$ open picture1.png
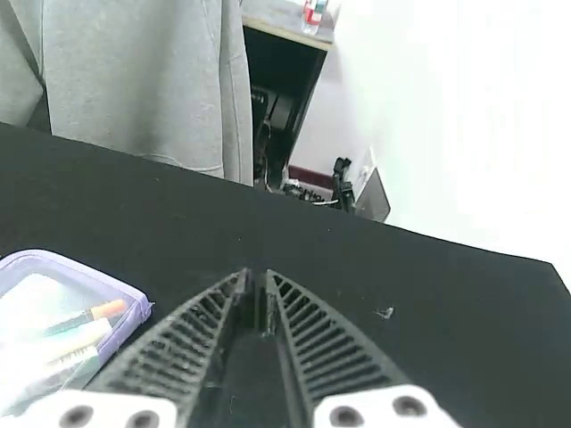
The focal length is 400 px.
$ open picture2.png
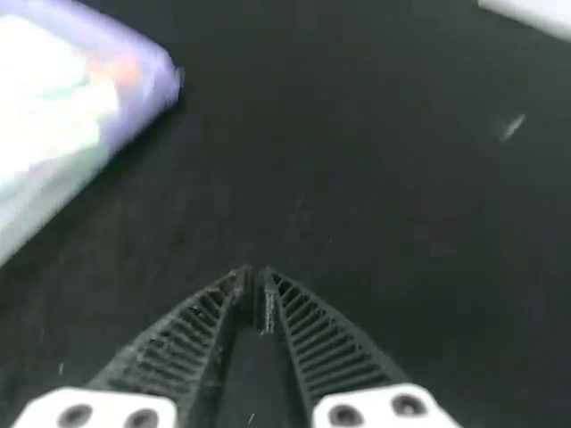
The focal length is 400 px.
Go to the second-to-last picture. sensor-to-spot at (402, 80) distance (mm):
1353
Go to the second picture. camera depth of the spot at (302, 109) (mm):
255
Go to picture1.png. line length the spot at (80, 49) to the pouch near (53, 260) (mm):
439
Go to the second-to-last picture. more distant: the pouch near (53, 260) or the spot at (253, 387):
pouch near (53, 260)
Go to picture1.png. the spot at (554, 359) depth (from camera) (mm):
411
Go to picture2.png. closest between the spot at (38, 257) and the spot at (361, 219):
spot at (38, 257)
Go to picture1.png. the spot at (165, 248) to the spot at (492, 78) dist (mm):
846
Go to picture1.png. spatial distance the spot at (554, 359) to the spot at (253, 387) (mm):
313
